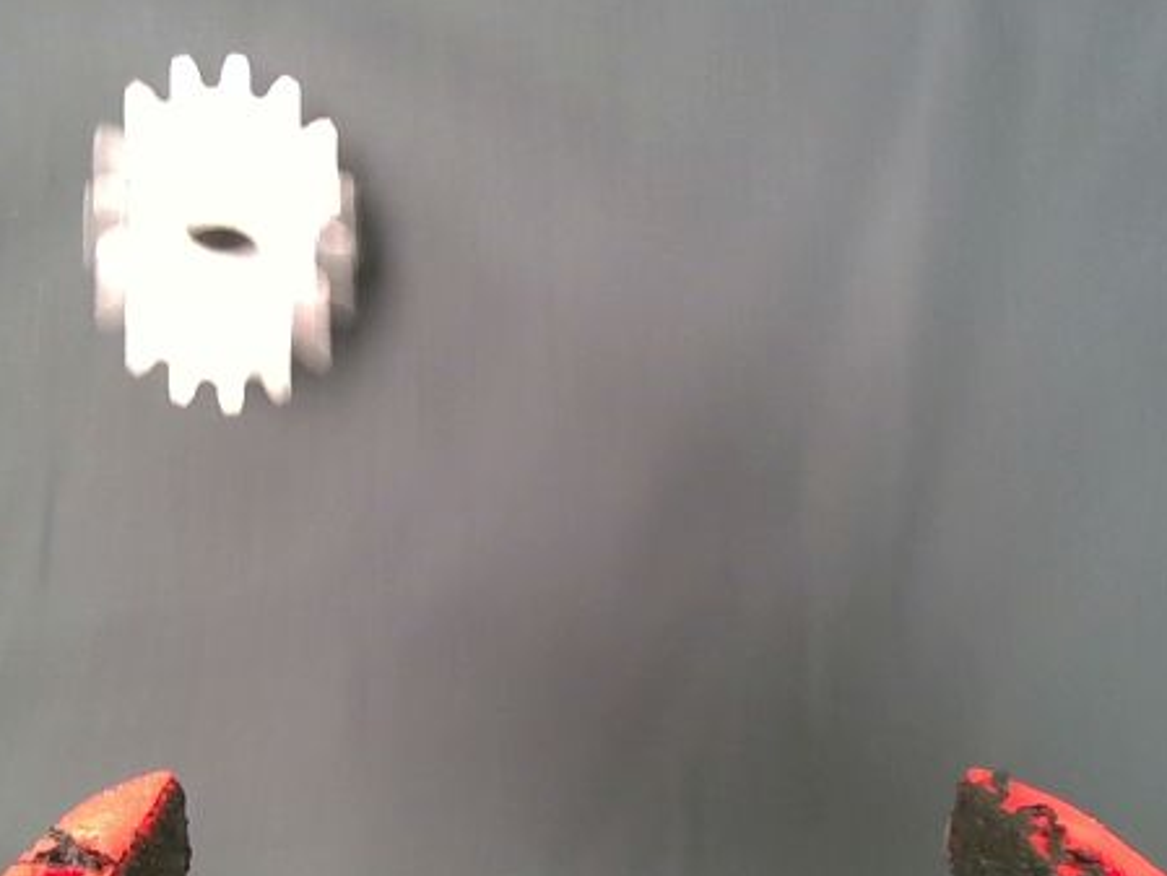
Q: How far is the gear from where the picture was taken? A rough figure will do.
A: 20 cm
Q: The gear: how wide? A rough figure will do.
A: 5 cm
